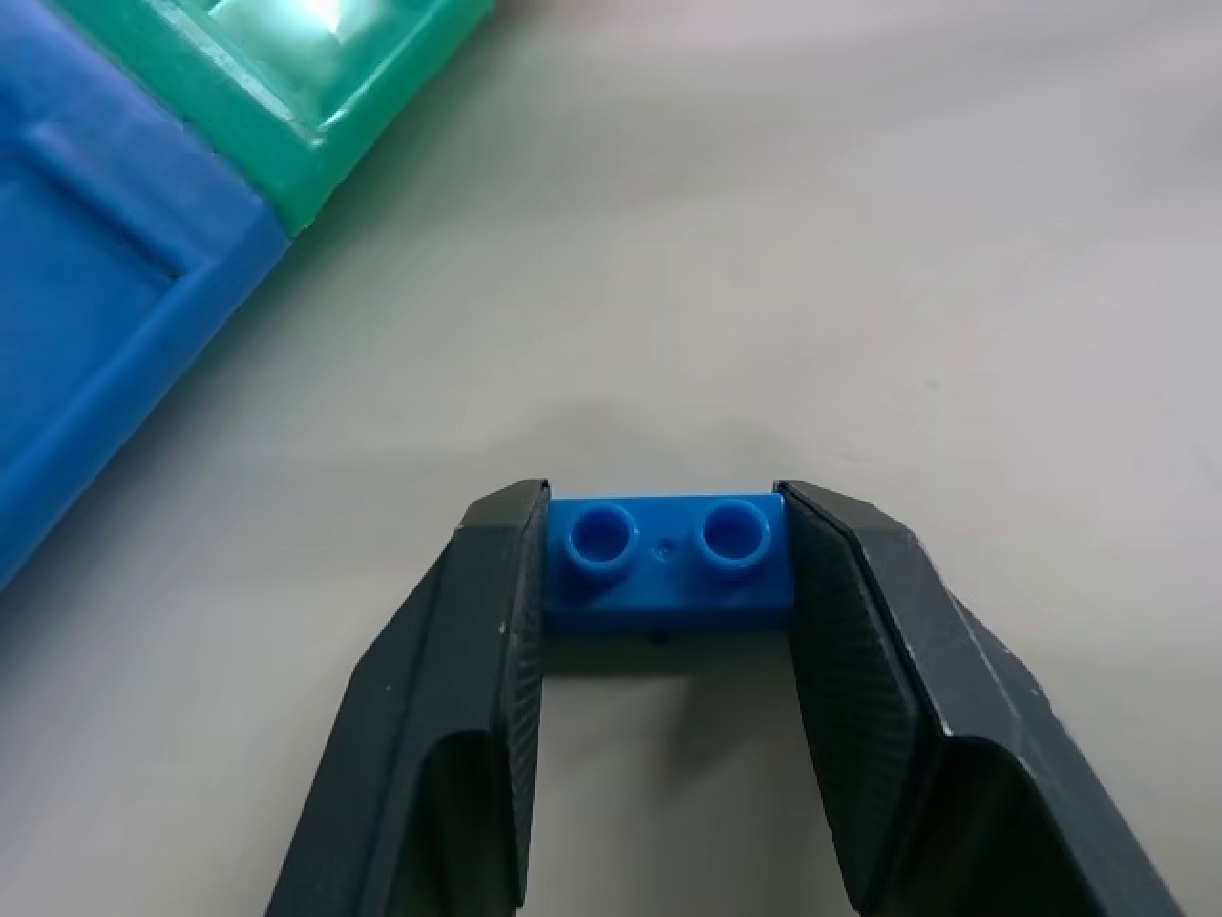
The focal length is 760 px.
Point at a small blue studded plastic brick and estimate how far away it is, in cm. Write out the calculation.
Location: (667, 560)
Endpoints: (547, 567), (790, 562)
Apparent span = sqrt((790 - 547)^2 + (567 - 562)^2) = 243 px
Real span: about 3.2 cm
Depth = focal length * real span / apparent span = 760 * 3.2 / 243 = 10.0 cm
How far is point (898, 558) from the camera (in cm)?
7.7
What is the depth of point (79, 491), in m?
0.094
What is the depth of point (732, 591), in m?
0.096
